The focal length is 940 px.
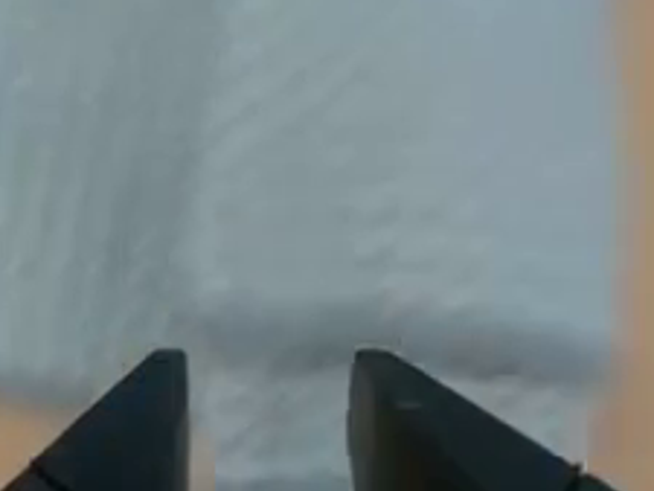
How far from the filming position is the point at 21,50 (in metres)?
0.183

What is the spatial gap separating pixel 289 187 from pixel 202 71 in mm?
29

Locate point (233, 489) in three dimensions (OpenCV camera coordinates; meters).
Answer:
(-0.018, 0.046, 0.177)

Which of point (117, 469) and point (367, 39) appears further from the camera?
point (367, 39)

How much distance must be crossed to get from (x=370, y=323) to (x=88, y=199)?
0.196ft

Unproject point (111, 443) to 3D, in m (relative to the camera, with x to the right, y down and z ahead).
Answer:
(-0.018, 0.017, 0.078)

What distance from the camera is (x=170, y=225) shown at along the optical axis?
0.596 ft

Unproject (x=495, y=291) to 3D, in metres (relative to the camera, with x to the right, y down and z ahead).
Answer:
(0.031, 0.009, 0.184)

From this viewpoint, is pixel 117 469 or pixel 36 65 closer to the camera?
pixel 117 469

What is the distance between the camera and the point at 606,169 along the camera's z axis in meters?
0.188

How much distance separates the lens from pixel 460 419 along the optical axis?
8.7cm

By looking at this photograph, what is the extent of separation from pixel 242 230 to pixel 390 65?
0.142ft

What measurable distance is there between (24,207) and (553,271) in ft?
0.335

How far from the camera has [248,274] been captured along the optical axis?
182 mm

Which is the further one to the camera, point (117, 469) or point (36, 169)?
point (36, 169)

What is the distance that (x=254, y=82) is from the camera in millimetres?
186

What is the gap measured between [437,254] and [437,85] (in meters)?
0.033

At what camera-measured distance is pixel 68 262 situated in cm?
18.0

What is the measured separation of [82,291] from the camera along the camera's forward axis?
0.179m

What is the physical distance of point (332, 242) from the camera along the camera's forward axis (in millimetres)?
183
